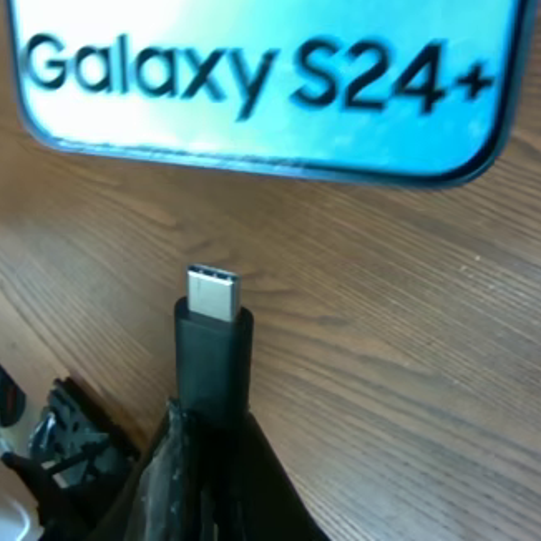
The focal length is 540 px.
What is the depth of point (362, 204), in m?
0.393
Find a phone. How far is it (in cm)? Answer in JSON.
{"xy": [304, 60], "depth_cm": 7.1}
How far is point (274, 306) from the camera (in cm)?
42.7
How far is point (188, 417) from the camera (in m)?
0.087
